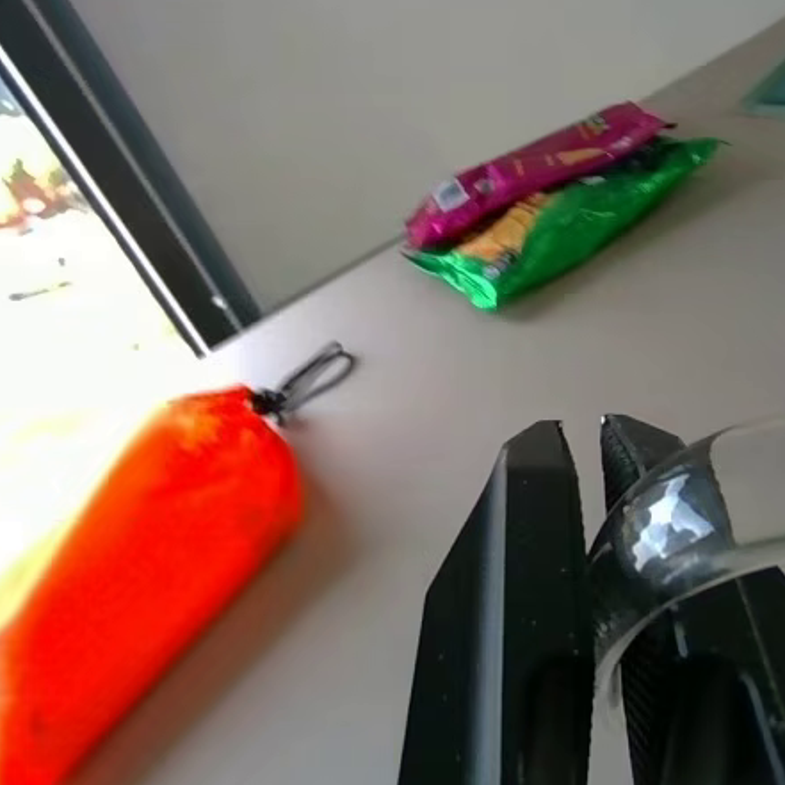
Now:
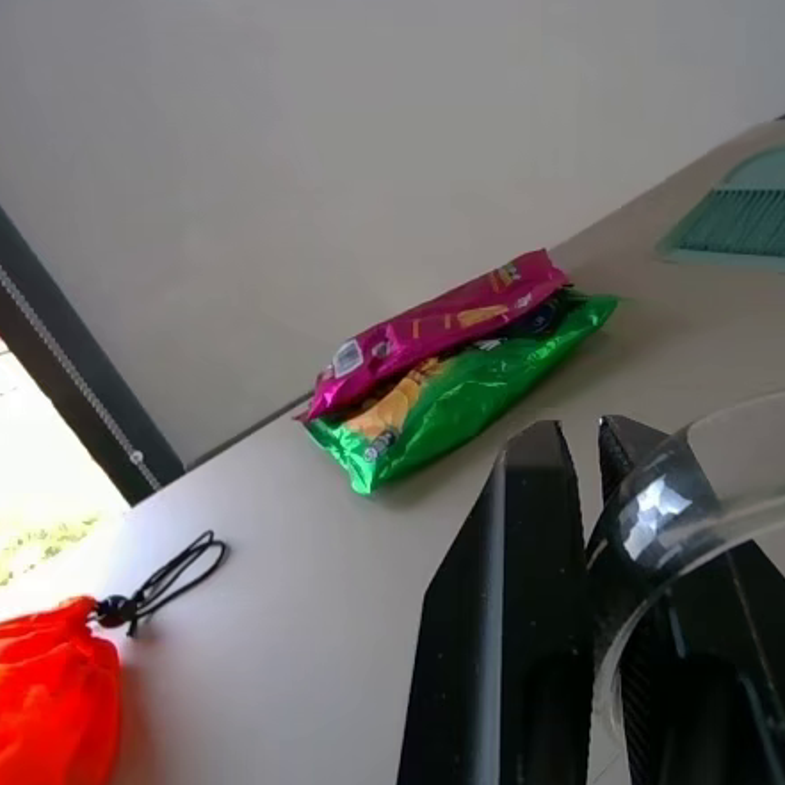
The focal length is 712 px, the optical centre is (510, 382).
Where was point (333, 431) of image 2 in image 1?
[444, 258]
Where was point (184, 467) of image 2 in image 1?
[267, 305]
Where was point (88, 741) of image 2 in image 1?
[284, 486]
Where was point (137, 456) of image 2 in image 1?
[221, 300]
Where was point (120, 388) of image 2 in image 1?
[207, 233]
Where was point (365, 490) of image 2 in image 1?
[489, 304]
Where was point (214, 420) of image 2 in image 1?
[293, 270]
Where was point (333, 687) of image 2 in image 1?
[495, 449]
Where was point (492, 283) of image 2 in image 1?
[581, 133]
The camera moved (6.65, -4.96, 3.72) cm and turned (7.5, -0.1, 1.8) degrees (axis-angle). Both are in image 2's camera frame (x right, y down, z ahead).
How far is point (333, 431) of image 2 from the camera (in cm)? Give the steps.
Same point in image 1: (444, 258)
Lens distortion: small
Without the rotation = (444, 258) rotated by (-7.5, 0.1, -1.8) degrees = (444, 354)
Parallax in x = 444 - 333 = 111 px
Pixels from centre = 444 - 510 = -66 px
Depth = (focal length * move right - pixels from centre * move ahead) / parallax = (712 * 6.65 - (-66) * 3.72) / 111 = (4734.8 - (-245.52)) / 111 = 4980.32 / 111 = 44.9 cm
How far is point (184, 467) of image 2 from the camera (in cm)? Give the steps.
Same point in image 1: (267, 305)
Lens distortion: small
Without the rotation = (267, 305) rotated by (-7.5, 0.1, -1.8) degrees = (269, 406)
Parallax in x = 269 - 184 = 85 px
Pixels from centre = 269 - 510 = -241 px
Depth = (focal length * move right - pixels from centre * move ahead) / parallax = (712 * 6.65 - (-241) * 3.72) / 85 = (4734.8 - (-896.52)) / 85 = 5631.32 / 85 = 66.3 cm
